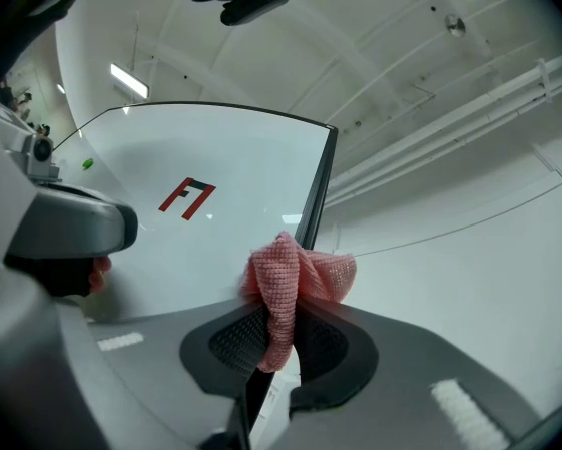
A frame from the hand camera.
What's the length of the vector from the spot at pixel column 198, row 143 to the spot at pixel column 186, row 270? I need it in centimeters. About 21 cm.
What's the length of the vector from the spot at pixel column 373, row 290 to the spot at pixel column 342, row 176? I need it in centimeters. About 117 cm.
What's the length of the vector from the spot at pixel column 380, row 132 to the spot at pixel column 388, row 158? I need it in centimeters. About 51 cm.
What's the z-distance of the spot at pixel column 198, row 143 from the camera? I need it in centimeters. About 22 cm.
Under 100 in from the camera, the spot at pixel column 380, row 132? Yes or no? Yes.
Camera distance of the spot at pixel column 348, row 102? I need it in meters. About 1.10 m.
